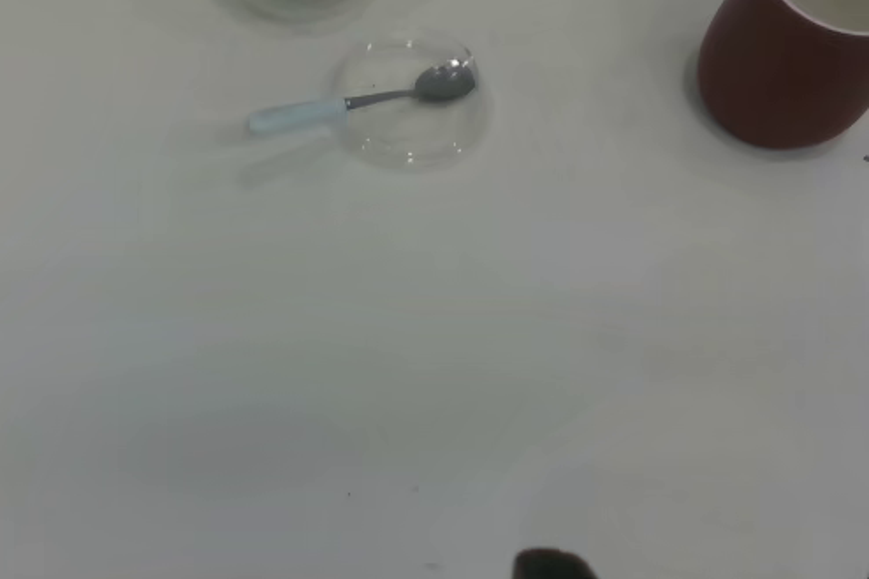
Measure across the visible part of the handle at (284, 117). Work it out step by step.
True size ~ 5.3 cm
Edge pixels: (248, 125), (345, 106)
Size in pixels = sqrt((345 - 248)**2 + (125 - 106)**2) = 99 px
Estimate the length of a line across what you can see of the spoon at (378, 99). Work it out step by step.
True size ~ 12.6 cm
Edge pixels: (252, 133), (473, 75)
Size in pixels = sqrt((473 - 252)**2 + (133 - 75)**2) = 228 px
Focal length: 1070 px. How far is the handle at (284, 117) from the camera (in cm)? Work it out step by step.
Depth = focal length * true size / size in pixels = 1070 * 5.3 / 99 = 57.3 cm
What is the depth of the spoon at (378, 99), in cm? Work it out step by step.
Depth = focal length * true size / size in pixels = 1070 * 12.6 / 228 = 59.1 cm
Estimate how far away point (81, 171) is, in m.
0.555
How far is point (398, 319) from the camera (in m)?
0.529
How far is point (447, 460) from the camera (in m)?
0.500
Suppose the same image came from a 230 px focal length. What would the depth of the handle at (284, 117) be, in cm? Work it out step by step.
Depth = focal length * true size / size in pixels = 230 * 5.3 / 99 = 12.3 cm
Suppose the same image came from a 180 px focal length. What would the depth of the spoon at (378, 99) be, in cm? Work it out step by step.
Depth = focal length * true size / size in pixels = 180 * 12.6 / 228 = 9.9 cm
